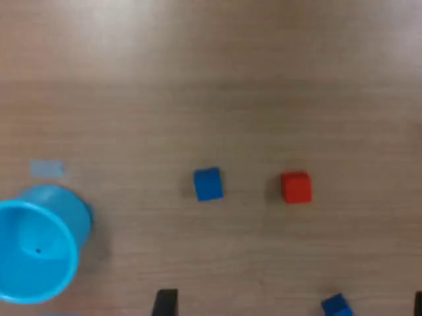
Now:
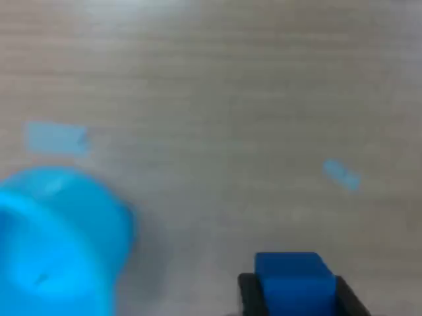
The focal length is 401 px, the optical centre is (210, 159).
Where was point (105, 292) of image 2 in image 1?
[75, 247]
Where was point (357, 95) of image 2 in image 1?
[207, 138]
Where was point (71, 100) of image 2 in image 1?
[51, 148]
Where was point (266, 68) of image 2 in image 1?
[157, 126]
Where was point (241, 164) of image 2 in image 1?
[149, 177]
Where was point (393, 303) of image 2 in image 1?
[242, 248]
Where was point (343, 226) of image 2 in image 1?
[209, 208]
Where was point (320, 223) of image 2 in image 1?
[197, 207]
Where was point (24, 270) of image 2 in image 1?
[29, 246]
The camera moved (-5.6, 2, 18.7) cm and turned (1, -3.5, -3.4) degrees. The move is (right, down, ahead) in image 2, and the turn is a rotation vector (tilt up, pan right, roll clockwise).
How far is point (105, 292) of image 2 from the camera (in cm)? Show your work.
In image 1: (75, 247)
Lens distortion: small
Without the rotation = (75, 247) rotated by (-1, 3.5, 3.4) degrees = (96, 245)
Parallax in y = 245 - 292 = -47 px
Pixels from centre = 245 - 159 = 86 px
Depth = (focal length * move down - pixels from centre * move ahead) / parallax = (401 * 2 - 86 * 18.7) / (-47) = (802 - 1608.2) / (-47) = -806.2 / (-47) = 17.2 cm
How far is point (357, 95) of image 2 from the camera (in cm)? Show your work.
In image 1: (207, 138)
Lens distortion: small
Without the rotation = (207, 138) rotated by (-1, 3.5, 3.4) degrees = (233, 146)
Parallax in x = 233 - 357 = -124 px
Pixels from centre = 233 - 210 = 23 px
Depth = (focal length * move right - pixels from centre * move ahead) / parallax = (401 * (-5.6) - 23 * 18.7) / (-124) = (-2245.6 - 430.1) / (-124) = -2675.7 / (-124) = 21.6 cm
